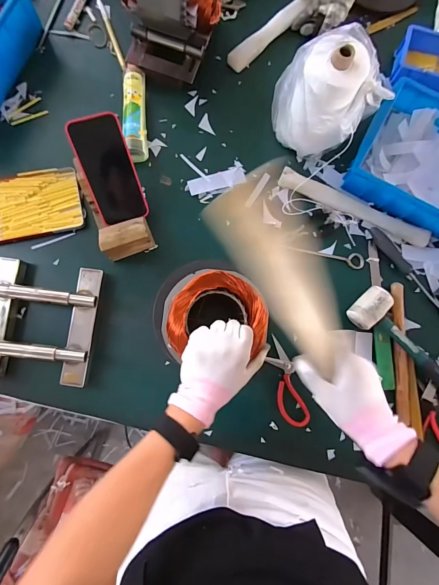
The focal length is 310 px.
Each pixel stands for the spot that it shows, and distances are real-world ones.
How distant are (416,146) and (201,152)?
40.2 centimetres

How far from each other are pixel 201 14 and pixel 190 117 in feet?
0.49

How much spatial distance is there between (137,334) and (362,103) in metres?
0.54

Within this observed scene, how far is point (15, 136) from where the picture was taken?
23.25 inches

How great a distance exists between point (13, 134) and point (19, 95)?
0.07 meters

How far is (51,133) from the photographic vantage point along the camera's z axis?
60.0 centimetres

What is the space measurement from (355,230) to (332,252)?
0.200 feet

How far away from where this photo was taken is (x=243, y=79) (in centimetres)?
61.3

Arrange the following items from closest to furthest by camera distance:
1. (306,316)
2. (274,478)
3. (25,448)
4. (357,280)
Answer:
(306,316), (274,478), (357,280), (25,448)

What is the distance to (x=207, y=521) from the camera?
1.194 ft

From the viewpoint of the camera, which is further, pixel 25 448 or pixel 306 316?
pixel 25 448

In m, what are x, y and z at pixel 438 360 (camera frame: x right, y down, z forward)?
(0.392, 0.122, 0.552)

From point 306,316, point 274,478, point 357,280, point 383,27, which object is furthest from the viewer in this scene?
point 383,27

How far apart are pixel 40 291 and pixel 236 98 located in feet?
1.67

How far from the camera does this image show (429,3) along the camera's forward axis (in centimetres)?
62.8

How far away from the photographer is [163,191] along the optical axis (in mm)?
582

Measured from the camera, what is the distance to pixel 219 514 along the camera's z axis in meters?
0.37

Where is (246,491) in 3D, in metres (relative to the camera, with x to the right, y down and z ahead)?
(0.040, 0.293, 0.455)

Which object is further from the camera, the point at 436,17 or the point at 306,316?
the point at 436,17

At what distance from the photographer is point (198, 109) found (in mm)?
603

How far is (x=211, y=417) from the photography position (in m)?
0.39

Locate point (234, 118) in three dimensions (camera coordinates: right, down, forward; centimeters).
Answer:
(2.9, -34.1, 60.5)

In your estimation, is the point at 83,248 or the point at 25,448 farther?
the point at 25,448
